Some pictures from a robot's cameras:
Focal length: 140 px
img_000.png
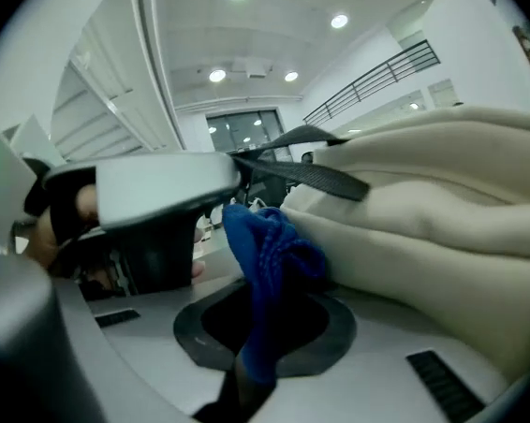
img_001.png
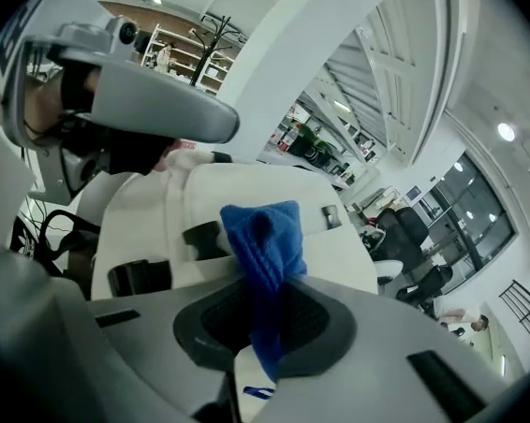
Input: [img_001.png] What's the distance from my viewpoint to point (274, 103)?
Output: 0.43 metres.
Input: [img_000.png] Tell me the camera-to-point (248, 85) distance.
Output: 4.58 metres.
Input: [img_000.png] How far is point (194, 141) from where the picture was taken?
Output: 4.66 metres.
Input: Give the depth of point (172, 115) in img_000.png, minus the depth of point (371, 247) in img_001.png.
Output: 0.98 metres.
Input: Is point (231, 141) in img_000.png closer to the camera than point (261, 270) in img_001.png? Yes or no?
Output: No.
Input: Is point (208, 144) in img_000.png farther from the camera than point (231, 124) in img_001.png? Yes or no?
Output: Yes.
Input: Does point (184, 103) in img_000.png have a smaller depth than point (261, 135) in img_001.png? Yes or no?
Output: No.
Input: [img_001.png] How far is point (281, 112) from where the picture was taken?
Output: 0.47 metres.
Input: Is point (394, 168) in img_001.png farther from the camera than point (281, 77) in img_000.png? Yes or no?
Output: No.
